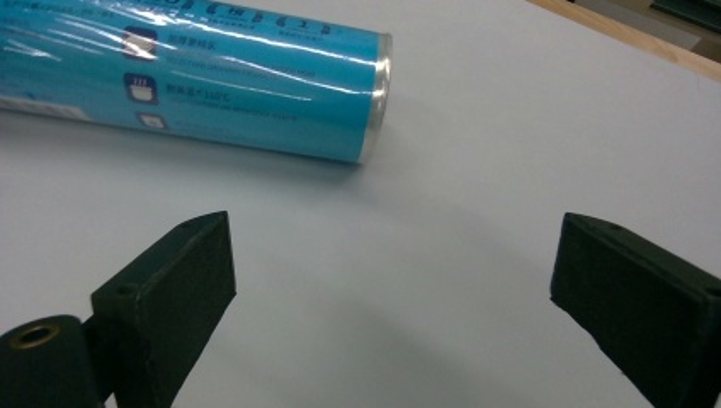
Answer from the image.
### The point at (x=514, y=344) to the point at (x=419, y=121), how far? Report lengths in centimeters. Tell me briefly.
About 12.5 cm.

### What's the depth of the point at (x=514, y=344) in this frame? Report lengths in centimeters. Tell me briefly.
Somewhere near 14.4 cm.

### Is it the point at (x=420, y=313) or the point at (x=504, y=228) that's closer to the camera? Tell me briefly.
I'd say the point at (x=420, y=313).

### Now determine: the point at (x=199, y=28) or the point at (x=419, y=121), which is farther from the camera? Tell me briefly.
It would be the point at (x=419, y=121).

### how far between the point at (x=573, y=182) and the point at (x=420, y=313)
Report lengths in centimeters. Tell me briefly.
Best guess: 12.6 cm.

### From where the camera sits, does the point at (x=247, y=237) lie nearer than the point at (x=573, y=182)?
Yes.

